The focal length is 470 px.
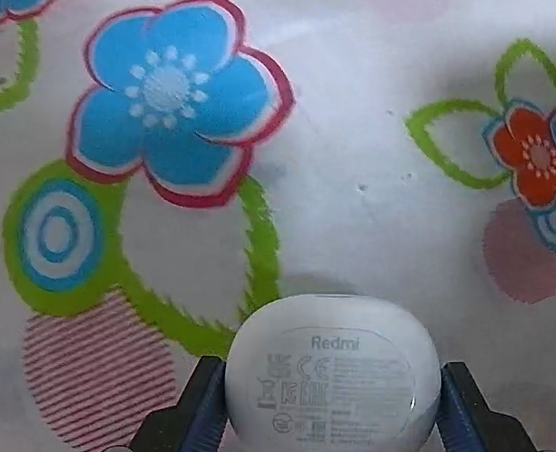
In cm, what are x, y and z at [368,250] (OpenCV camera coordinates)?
(3.0, 0.8, 15.4)

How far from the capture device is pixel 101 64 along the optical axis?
0.575ft

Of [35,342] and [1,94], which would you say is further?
[1,94]

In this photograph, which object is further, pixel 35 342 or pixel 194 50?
pixel 194 50

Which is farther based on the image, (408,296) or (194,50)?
(194,50)

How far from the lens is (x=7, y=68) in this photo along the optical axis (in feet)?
0.59

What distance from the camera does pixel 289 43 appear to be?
0.567 feet

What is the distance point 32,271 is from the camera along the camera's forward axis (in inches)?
6.24

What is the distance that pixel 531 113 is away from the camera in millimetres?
162

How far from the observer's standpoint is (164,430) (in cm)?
8.8

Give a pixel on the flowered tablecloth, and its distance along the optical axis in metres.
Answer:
[368,33], 0.173 metres

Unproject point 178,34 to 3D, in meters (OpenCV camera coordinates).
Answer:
(-0.041, -0.076, 0.176)

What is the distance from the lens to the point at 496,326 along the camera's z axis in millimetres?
146

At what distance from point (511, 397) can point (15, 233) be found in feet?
0.62

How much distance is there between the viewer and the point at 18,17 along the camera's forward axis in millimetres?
186

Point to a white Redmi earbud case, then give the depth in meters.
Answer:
(331, 388), 0.102 meters

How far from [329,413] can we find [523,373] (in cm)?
8.4

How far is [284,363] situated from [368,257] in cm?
6.1
